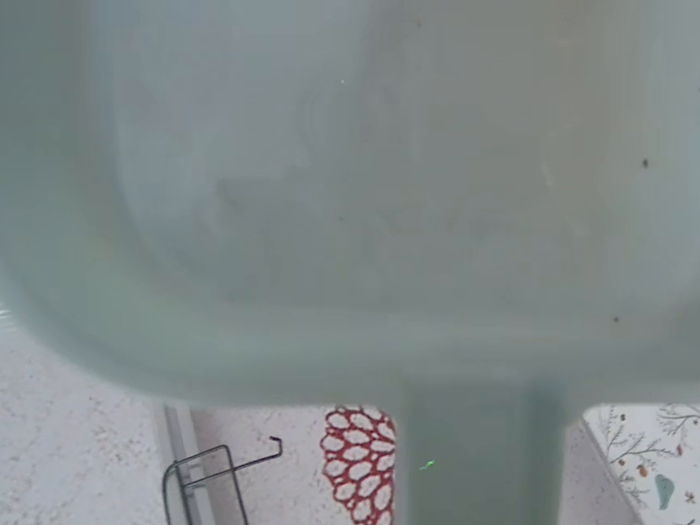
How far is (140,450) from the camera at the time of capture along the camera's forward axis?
51.6cm

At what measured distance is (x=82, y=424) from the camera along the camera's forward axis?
52.6 centimetres

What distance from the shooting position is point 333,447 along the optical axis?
0.541 m

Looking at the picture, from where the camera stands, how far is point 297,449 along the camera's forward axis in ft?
1.755
